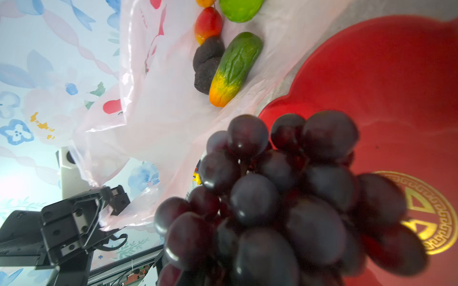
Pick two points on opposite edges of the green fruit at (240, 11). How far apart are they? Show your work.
Actual size ≈ 5.0 cm
Edge pixels: (222, 11), (257, 11)
Apparent size = 257 − 222 = 35 px
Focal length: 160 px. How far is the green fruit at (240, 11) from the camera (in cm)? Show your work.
Depth = focal length × actual size / apparent size = 160 × 5.0 / 35 = 22.9 cm
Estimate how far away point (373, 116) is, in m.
0.131
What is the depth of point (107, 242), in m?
0.234
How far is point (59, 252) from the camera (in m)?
0.202
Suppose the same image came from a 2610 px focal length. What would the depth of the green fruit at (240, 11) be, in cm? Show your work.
Depth = focal length × actual size / apparent size = 2610 × 5.0 / 35 = 372.9 cm
